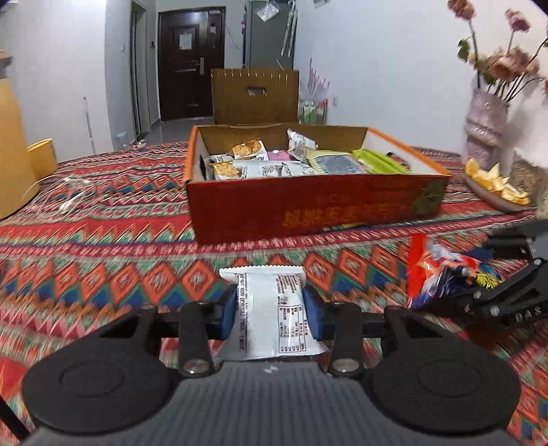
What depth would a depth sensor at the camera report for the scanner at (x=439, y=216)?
I don't see any scanner in this image.

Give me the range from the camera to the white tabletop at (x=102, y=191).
I can't spot any white tabletop.

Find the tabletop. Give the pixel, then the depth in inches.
(x=102, y=254), 8.8 inches

